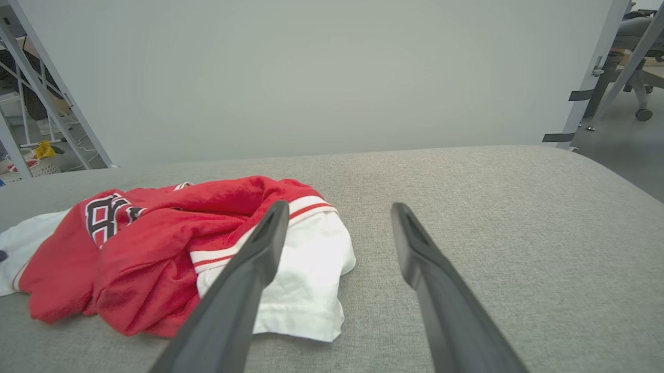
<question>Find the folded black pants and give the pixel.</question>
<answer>folded black pants not visible</answer>
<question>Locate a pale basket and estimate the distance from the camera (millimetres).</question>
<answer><47, 167>, 1142 mm</answer>
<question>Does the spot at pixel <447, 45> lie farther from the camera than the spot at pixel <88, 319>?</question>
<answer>yes</answer>
